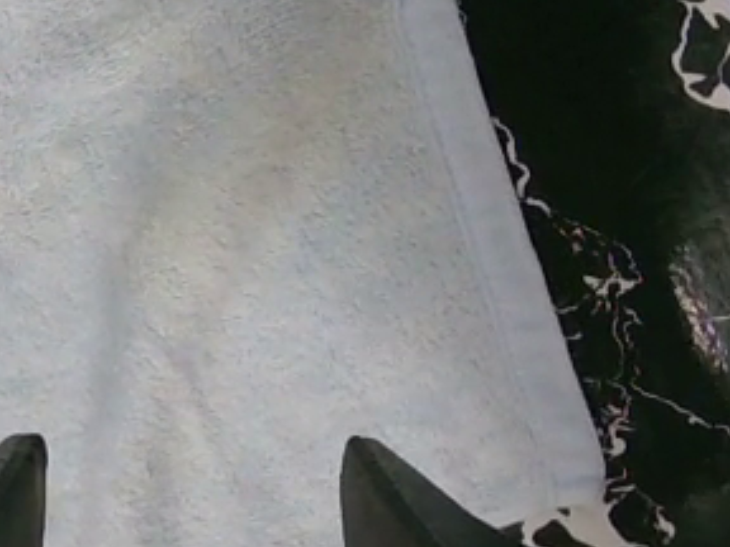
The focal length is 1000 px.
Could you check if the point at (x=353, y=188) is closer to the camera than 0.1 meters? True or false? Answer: false
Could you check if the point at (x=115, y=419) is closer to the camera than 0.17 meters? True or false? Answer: false
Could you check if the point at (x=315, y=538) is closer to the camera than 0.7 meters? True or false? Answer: true
